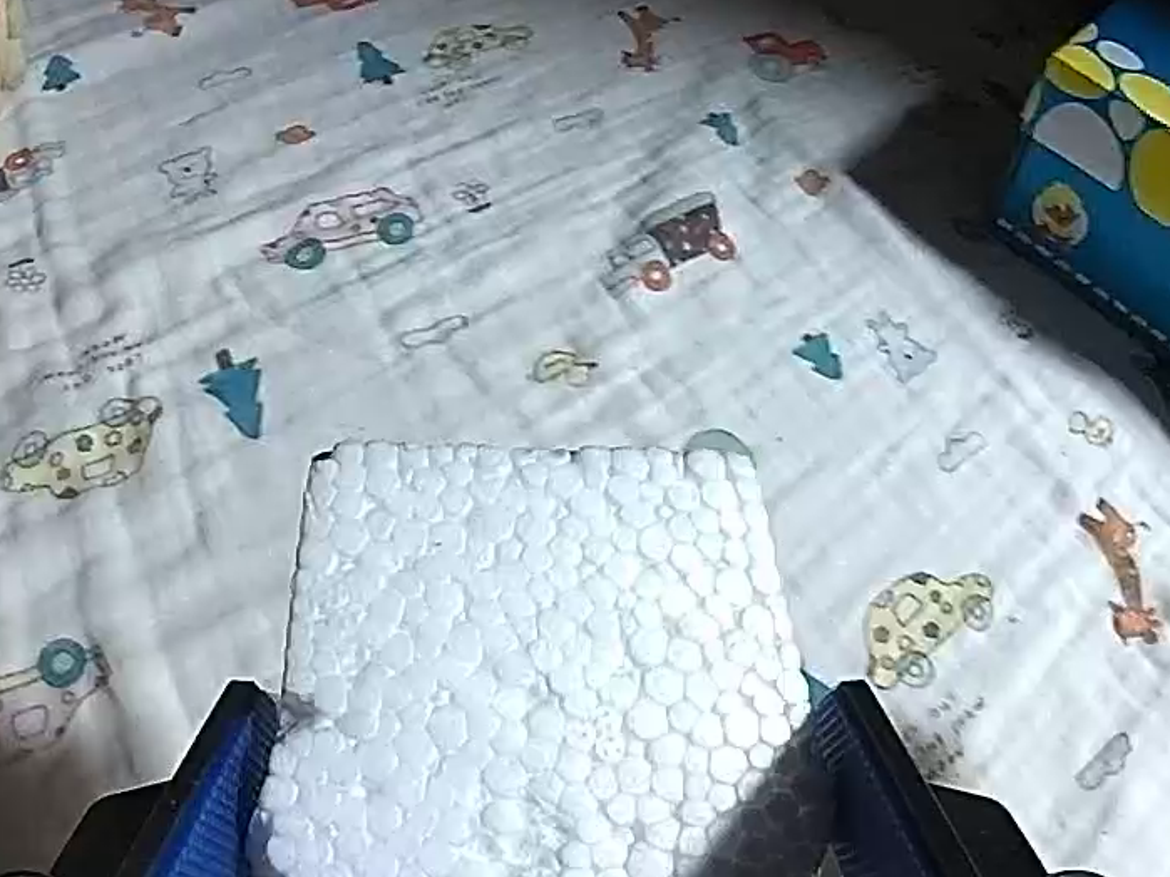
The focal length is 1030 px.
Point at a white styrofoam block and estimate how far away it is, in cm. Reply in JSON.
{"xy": [538, 753], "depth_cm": 10.6}
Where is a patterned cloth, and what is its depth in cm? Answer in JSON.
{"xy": [501, 104], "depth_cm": 38.0}
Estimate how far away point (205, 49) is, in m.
0.386
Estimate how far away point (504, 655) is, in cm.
11.1
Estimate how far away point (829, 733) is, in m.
0.110
